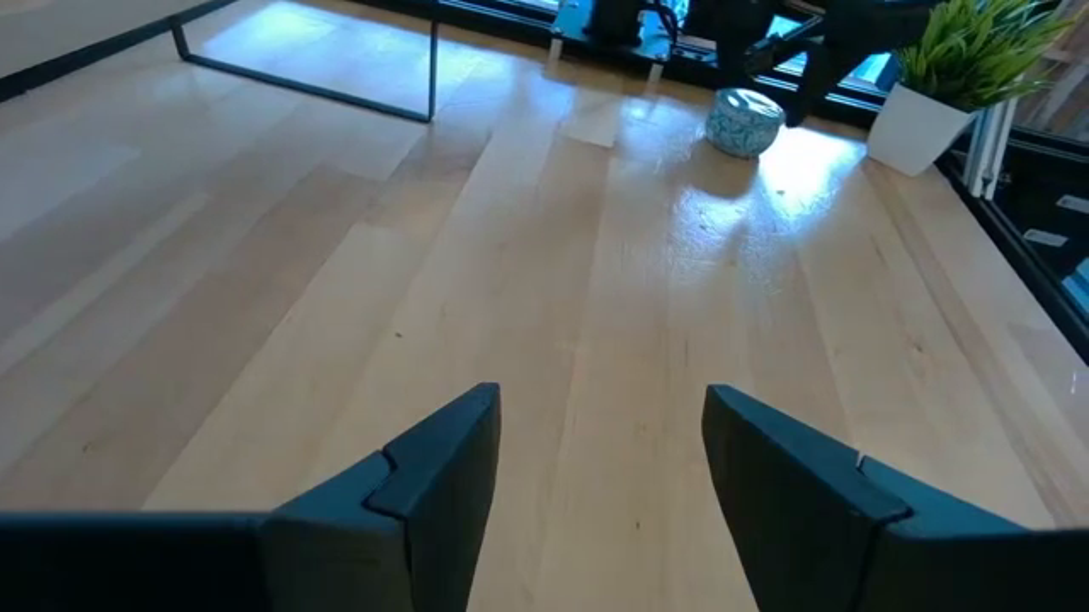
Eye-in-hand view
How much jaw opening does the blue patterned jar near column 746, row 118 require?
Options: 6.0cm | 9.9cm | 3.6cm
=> 6.0cm
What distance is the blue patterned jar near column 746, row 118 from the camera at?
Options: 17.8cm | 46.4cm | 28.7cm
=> 46.4cm
